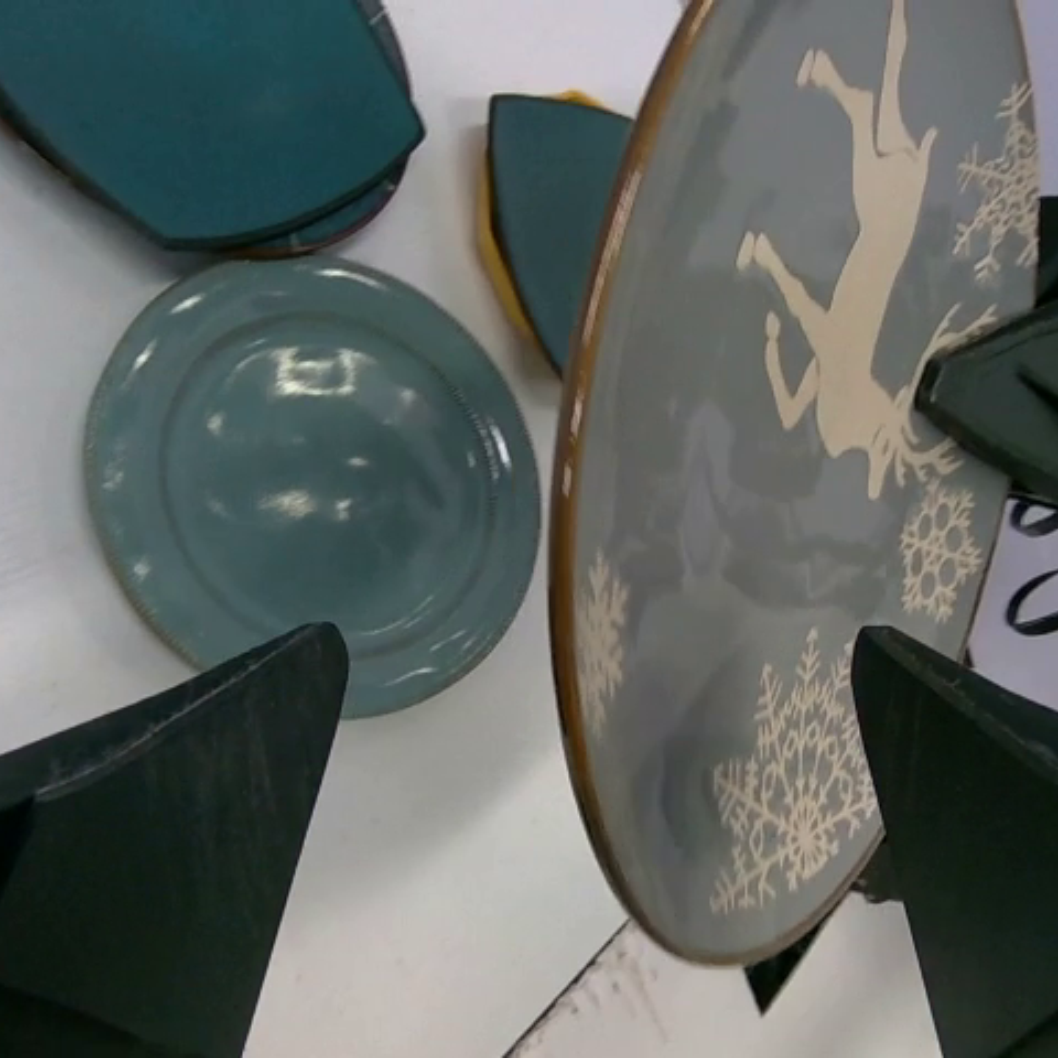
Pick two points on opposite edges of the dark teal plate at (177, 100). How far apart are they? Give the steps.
Real size ≈ 18.2 cm
Opposite edges: (14, 127), (424, 127)
Size in pixels = 424 − 14 = 410 px
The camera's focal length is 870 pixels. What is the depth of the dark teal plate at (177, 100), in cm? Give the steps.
Depth = focal length × real size / size in pixels = 870 × 18.2 / 410 = 38.6 cm
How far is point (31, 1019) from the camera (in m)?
0.074
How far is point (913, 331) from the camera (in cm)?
20.8
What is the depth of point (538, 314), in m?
0.474
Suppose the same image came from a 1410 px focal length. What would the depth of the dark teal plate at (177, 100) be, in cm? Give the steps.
Depth = focal length × real size / size in pixels = 1410 × 18.2 / 410 = 62.6 cm
